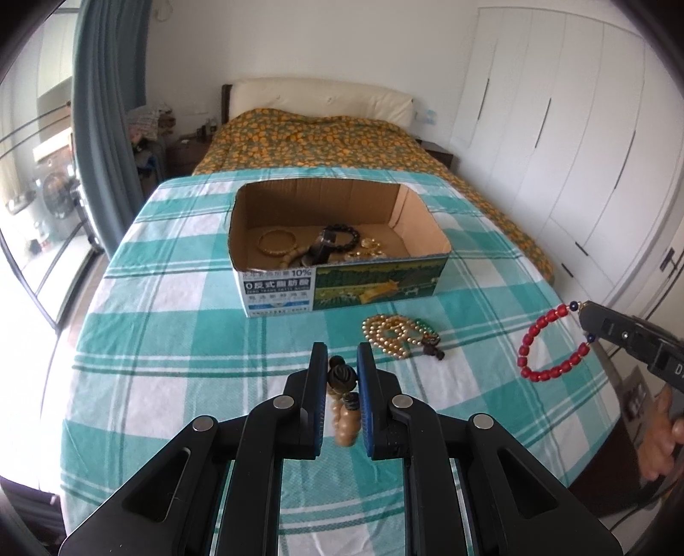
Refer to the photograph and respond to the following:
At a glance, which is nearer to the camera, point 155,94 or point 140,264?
point 140,264

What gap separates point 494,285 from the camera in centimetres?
43.2

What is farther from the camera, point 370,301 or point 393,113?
point 393,113

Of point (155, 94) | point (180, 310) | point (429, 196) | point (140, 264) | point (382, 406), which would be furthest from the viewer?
point (155, 94)

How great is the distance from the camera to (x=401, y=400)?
78 mm

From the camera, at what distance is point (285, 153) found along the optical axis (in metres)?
1.592

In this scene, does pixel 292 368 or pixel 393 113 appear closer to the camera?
pixel 292 368

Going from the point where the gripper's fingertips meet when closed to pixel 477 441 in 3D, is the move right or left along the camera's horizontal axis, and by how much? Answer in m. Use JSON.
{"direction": "right", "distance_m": 0.039}

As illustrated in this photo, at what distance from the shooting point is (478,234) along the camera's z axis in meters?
0.556

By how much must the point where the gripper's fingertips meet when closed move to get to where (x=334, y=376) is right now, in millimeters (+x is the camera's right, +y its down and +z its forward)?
(-2, 7, -16)

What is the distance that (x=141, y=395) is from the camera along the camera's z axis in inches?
8.60

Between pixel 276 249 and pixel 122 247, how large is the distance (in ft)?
1.046

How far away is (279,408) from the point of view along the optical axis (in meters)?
0.073

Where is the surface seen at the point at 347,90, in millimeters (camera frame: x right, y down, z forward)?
(63, -1660, 1839)

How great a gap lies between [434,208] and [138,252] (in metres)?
0.658

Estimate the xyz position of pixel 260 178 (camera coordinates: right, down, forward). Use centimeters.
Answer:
(-20.5, -26.9, 62.1)

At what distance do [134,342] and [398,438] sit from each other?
1.145ft

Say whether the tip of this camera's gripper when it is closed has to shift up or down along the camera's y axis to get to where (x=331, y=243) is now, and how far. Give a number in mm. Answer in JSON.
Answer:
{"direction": "up", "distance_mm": 87}

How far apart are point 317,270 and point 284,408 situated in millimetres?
224

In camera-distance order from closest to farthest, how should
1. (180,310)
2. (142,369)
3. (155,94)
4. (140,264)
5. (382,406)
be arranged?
(382,406)
(142,369)
(180,310)
(140,264)
(155,94)

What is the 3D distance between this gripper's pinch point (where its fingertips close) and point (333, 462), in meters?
0.161

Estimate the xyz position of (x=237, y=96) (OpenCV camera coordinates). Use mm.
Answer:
(-855, -1556, 1678)

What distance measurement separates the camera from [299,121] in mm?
1806

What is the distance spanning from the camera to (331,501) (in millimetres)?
183

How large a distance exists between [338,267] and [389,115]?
2384 millimetres

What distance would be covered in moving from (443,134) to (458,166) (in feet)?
1.331

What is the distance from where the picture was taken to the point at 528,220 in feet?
5.701
